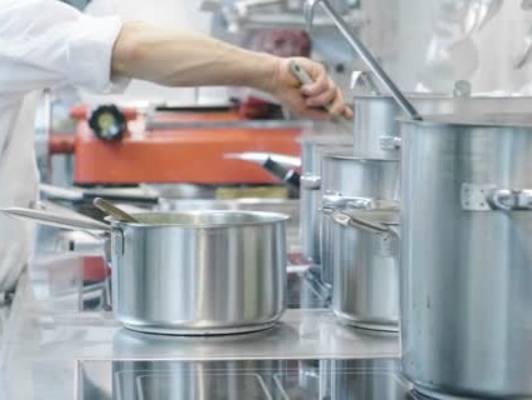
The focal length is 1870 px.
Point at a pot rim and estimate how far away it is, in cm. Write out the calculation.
Position in the image: (204, 224)
Edges: (108, 220), (290, 218)
Span in the image = √((290 - 108)² + (220 - 218)²) = 182 px
True span ≈ 21.1 cm
Depth = focal length × true span / span in the image = 1870 × 21.1 / 182 = 216.8 cm
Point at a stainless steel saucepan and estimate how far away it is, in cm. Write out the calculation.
Position in the image: (192, 269)
Edges: (5, 211), (285, 284)
Span in the image = √((285 - 5)² + (284 - 211)²) = 289 px
True span ≈ 31.3 cm
Depth = focal length × true span / span in the image = 1870 × 31.3 / 289 = 202.5 cm
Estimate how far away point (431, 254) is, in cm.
164.9
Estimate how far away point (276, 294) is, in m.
2.081
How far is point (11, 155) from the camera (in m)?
2.688
